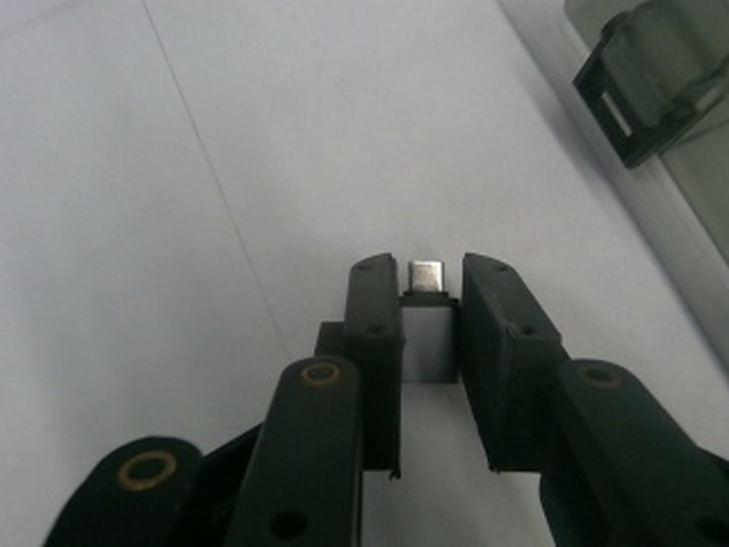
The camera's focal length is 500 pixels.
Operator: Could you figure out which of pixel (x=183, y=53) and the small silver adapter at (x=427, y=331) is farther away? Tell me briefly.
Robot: That's pixel (x=183, y=53).
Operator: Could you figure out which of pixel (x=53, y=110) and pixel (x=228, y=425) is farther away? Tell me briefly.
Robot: That's pixel (x=53, y=110).
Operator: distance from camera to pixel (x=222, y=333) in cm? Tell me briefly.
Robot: It's 12.6 centimeters away.
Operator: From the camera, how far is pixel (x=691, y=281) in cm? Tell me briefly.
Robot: I'd say 11.6 centimeters.
